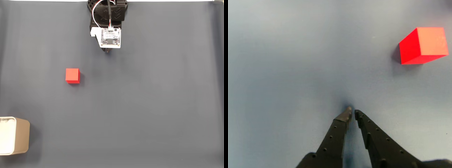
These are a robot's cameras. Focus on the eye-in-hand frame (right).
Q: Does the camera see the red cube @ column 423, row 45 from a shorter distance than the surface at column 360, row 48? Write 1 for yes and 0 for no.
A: 1
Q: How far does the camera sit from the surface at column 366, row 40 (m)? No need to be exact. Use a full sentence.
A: The range from the camera to the surface at column 366, row 40 is 0.16 meters.
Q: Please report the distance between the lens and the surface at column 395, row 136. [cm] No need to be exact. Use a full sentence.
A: From the viewpoint of this photo, the surface at column 395, row 136 is 14 centimeters away.
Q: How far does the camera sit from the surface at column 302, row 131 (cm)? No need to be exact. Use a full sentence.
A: Looking through the camera, the surface at column 302, row 131 is about 15 centimeters away.
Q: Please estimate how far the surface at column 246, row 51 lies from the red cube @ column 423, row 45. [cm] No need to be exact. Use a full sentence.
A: In the real scene, the surface at column 246, row 51 and the red cube @ column 423, row 45 are separated by 22 centimeters, point to point.
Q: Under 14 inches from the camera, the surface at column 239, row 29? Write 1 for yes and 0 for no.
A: 1
